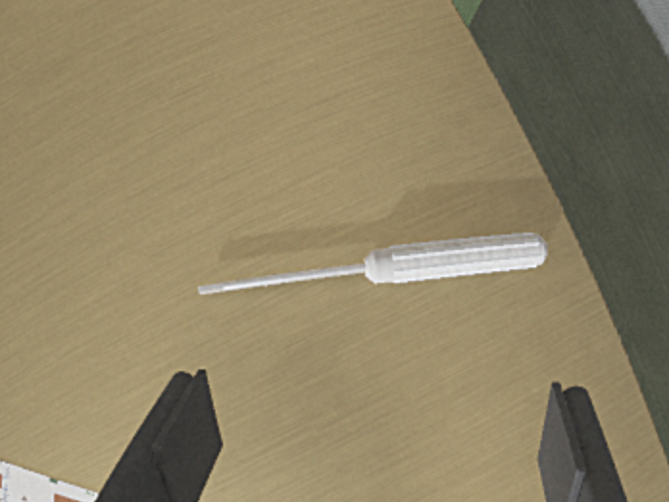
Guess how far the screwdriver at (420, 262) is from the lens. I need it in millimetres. approximately 207mm
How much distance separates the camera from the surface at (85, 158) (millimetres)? approximately 224mm
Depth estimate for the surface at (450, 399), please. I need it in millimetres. approximately 212mm
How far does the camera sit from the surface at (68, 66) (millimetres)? approximately 231mm
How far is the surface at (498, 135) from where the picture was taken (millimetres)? approximately 230mm
